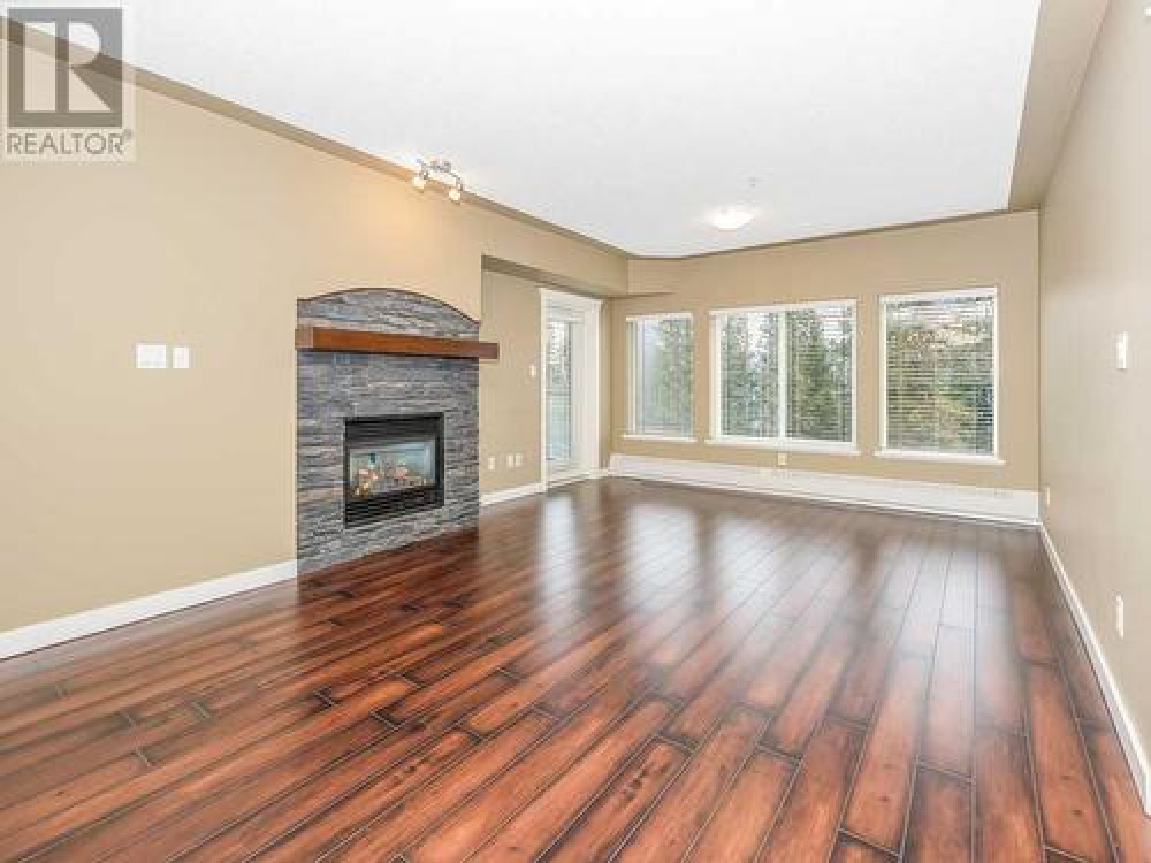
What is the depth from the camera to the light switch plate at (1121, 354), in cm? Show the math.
Edges: (1122, 332), (1122, 371)
Real span across the view ≈ 14.3 cm
Span in the image = 371 - 332 = 39 px
Focal length ≈ 600 px
Depth = focal length * real span / span in the image = 600 * 14.3 / 39 = 220.0 cm
